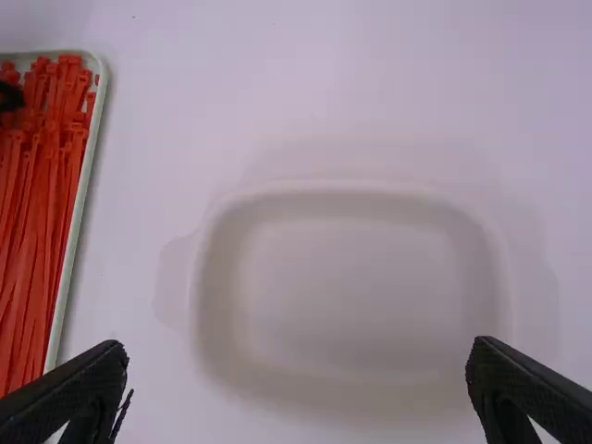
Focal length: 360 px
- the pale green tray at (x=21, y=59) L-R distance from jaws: left 26.7 cm
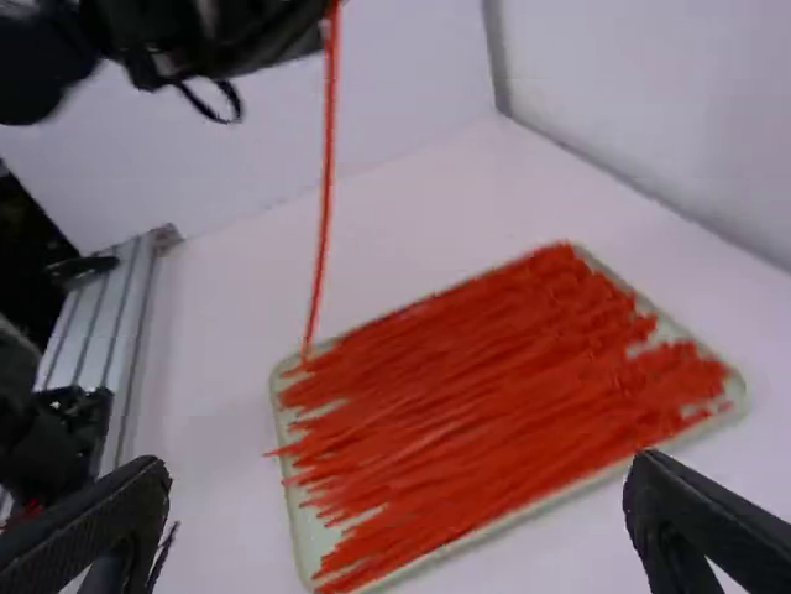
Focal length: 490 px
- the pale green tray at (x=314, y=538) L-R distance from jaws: left 6.6 cm
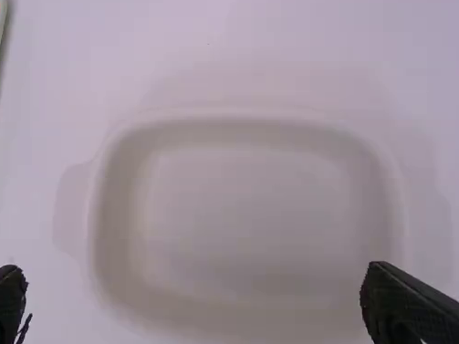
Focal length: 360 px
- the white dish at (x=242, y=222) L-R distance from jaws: right 3.3 cm
